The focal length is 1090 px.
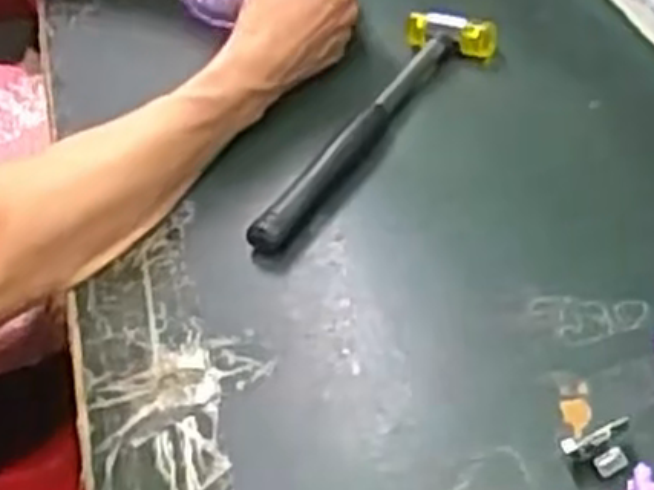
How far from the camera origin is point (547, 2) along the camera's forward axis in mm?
795

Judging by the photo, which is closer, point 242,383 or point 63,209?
point 242,383

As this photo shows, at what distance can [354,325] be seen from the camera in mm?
570

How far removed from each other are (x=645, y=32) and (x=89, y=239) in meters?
0.394

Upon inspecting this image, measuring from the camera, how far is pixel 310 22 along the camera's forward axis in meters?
0.699

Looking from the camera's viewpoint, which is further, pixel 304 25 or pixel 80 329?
pixel 304 25

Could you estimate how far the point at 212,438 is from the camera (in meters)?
0.529

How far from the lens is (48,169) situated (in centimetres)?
60.9

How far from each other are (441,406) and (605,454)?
3.33 inches

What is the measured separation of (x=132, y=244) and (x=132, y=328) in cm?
7.1

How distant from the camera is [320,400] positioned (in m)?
0.531

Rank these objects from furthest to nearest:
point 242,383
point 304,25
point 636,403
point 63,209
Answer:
point 304,25 → point 63,209 → point 242,383 → point 636,403

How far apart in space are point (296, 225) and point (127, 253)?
0.100 metres

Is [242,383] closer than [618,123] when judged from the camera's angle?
Yes

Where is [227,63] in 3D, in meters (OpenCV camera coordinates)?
(-0.059, -0.109, 0.666)

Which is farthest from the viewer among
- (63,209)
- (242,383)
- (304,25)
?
(304,25)

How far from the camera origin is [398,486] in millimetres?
488

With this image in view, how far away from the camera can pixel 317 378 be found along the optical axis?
54.5 cm

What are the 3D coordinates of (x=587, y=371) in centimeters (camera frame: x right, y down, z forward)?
(12.5, 6.1, 51.4)

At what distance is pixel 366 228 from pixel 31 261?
0.184 meters

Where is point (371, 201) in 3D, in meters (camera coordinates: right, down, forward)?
(0.027, -0.026, 0.647)

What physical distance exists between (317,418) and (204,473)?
0.058 metres

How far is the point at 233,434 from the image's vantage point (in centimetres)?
52.7
